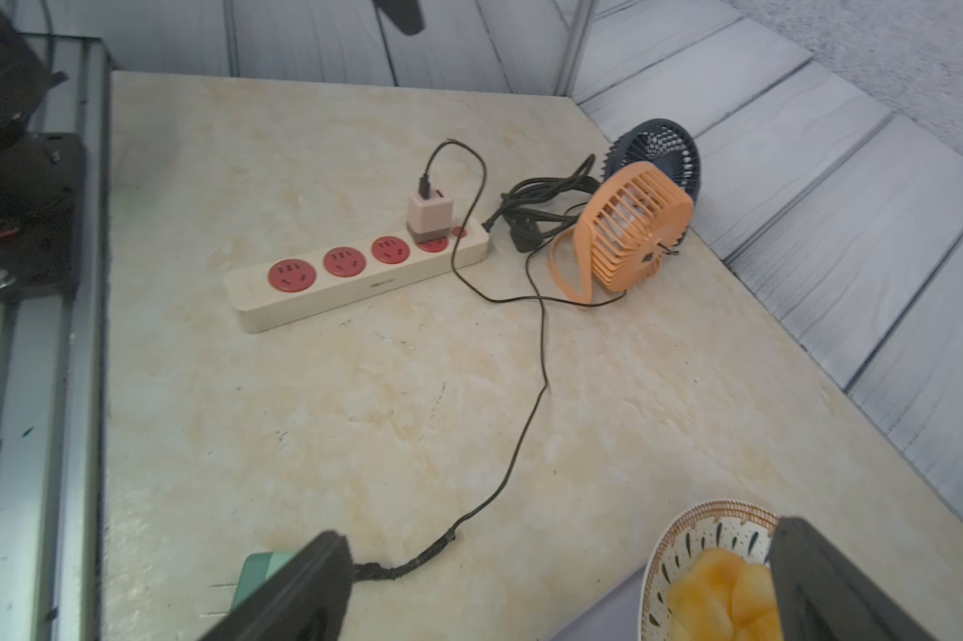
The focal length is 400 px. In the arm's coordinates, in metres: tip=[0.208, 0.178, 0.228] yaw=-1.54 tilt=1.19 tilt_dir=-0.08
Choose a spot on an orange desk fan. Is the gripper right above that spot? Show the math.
Orange desk fan: at (635, 226)
Going straight down, the gripper lands at: (452, 627)
Offset right in the image ≈ 0.126 m
Offset up in the image ≈ 0.298 m
Image right, in the arm's axes = (cos(yaw), sin(yaw)) = (cos(-1.54), sin(-1.54)) = (0.031, -1.000)
Image up, in the arm's axes = (-sin(yaw), cos(yaw)) = (1.000, 0.031)
Move = offset right × image right + offset up × image up = 0.126 × (0.031, -1.000) + 0.298 × (1.000, 0.031) = (0.302, -0.117) m
Target = tip + move = (0.208, 0.178) + (0.302, -0.117) = (0.510, 0.061) m
Distance to move = √(0.302² + (-0.117)²) = 0.324 m
Lined up (within 0.02 m)? 0.324 ≥ 0.02, so no
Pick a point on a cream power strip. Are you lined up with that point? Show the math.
Cream power strip: at (345, 293)
Going straight down, the gripper lands at: (452, 627)
Offset right in the image ≈ -0.134 m
Offset up in the image ≈ 0.228 m
Image right, in the arm's axes = (cos(yaw), sin(yaw)) = (cos(-1.54), sin(-1.54)) = (0.031, -1.000)
Image up, in the arm's axes = (-sin(yaw), cos(yaw)) = (1.000, 0.031)
Move = offset right × image right + offset up × image up = -0.134 × (0.031, -1.000) + 0.228 × (1.000, 0.031) = (0.224, 0.141) m
Target = tip + move = (0.208, 0.178) + (0.224, 0.141) = (0.432, 0.319) m
Distance to move = √(0.224² + 0.141²) = 0.265 m
Lined up (within 0.02 m)? 0.265 ≥ 0.02, so no
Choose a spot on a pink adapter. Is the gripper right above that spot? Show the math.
Pink adapter: at (428, 214)
Going straight down, the gripper lands at: (452, 627)
Offset right in the image ≈ -0.075 m
Offset up in the image ≈ 0.297 m
Image right, in the arm's axes = (cos(yaw), sin(yaw)) = (cos(-1.54), sin(-1.54)) = (0.031, -1.000)
Image up, in the arm's axes = (-sin(yaw), cos(yaw)) = (1.000, 0.031)
Move = offset right × image right + offset up × image up = -0.075 × (0.031, -1.000) + 0.297 × (1.000, 0.031) = (0.295, 0.084) m
Target = tip + move = (0.208, 0.178) + (0.295, 0.084) = (0.503, 0.262) m
Distance to move = √(0.295² + 0.084²) = 0.307 m
Lined up (within 0.02 m)? 0.307 ≥ 0.02, so no
